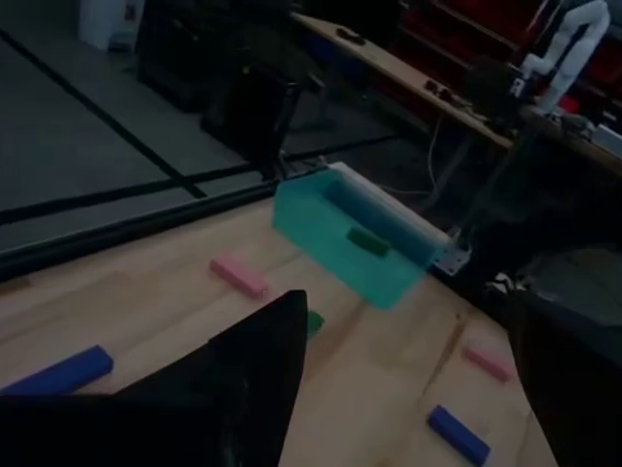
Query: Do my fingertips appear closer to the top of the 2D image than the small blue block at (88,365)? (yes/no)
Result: Yes.
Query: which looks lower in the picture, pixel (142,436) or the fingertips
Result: In the picture, pixel (142,436) appears lower than the fingertips.
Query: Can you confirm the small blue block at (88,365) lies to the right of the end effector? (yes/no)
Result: no
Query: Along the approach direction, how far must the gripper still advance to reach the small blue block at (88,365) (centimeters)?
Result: About 20.7 centimeters along the axis.
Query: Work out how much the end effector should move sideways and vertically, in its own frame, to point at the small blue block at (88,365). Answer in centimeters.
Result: You'd move 25.7 centimeters to the left and 17.4 centimeters down.
